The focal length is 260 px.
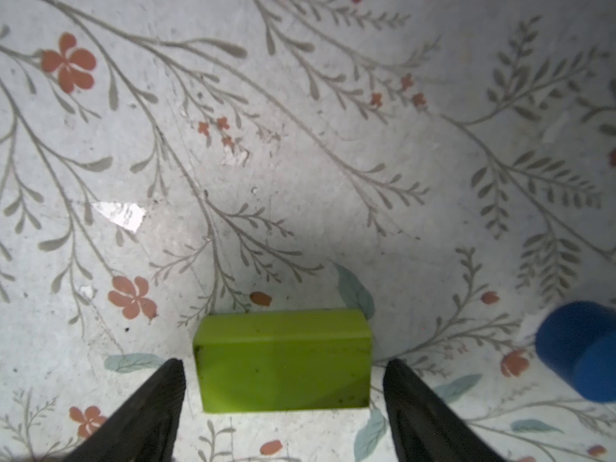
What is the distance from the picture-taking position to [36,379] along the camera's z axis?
0.099 metres

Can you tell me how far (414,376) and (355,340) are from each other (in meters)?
0.021

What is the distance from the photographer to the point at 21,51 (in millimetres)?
69

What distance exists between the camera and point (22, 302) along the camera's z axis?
0.294 feet

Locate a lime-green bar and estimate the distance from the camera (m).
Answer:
[282,360], 0.087 m

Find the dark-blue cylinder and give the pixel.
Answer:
(600, 351)

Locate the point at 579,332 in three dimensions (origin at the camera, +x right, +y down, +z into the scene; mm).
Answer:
(95, 33, 102)

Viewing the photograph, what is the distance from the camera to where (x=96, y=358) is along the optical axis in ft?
0.324

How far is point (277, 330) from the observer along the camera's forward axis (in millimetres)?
89

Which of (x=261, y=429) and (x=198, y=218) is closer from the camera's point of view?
(x=198, y=218)

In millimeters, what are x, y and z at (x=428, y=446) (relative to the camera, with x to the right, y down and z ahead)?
(33, 56, 77)

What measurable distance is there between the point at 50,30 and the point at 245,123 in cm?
6.2

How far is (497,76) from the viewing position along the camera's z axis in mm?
84

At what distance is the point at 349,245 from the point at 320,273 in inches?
0.57

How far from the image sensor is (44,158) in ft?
0.253

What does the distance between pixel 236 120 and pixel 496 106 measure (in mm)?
82

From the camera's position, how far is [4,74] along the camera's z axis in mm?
70
